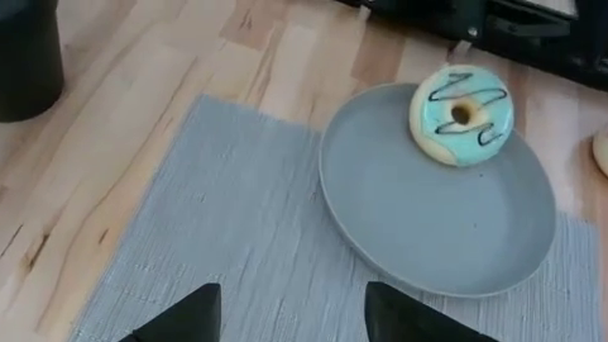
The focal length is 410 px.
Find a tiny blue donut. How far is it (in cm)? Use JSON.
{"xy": [460, 112], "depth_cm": 33.3}
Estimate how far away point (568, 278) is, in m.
0.323
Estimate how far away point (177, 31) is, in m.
0.392
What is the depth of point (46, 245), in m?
0.286
